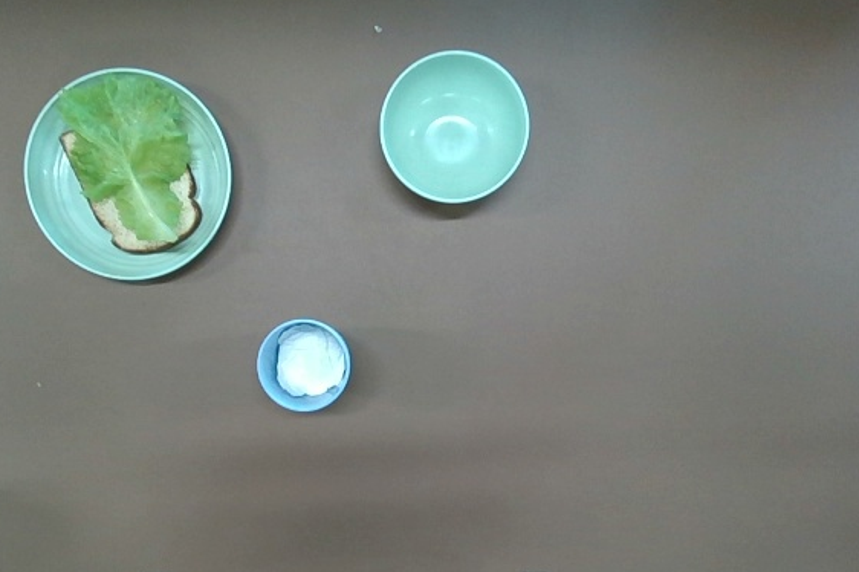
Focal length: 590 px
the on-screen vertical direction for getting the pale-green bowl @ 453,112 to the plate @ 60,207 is down
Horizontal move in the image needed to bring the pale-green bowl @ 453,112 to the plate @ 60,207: left.
